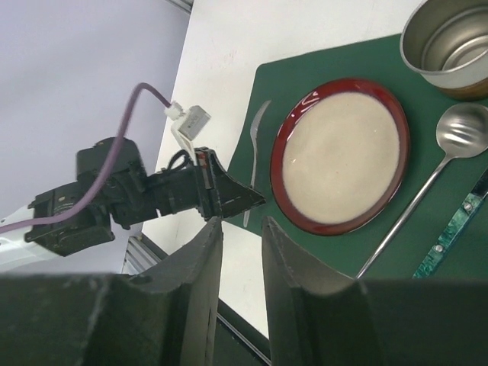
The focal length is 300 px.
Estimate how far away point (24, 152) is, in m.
0.727
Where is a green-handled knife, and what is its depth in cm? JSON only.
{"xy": [471, 203], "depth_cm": 26.7}
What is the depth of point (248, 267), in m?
0.493
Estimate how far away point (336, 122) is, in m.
0.388
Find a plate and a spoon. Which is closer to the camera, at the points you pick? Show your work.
Plate: pixel (341, 148), depth ≈ 37.7 cm
Spoon: pixel (461, 133), depth ≈ 27.2 cm
Depths: 27.2 < 37.7
Closer: spoon
